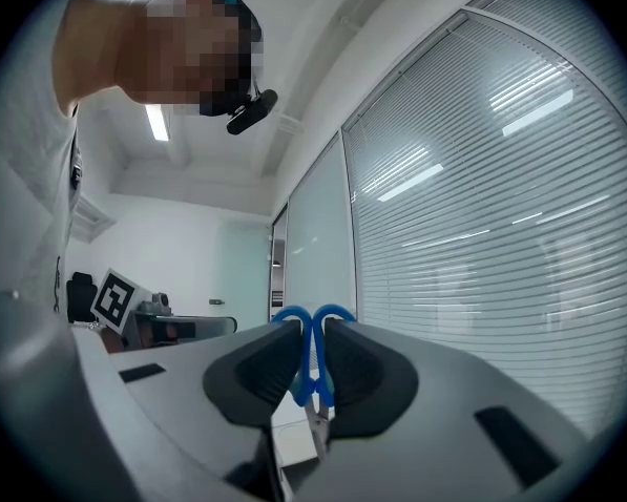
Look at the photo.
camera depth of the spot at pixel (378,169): 67 cm
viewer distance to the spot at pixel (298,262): 138 cm
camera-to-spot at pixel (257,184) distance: 268 cm
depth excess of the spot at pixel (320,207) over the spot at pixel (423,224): 65 cm
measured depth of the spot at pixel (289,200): 183 cm
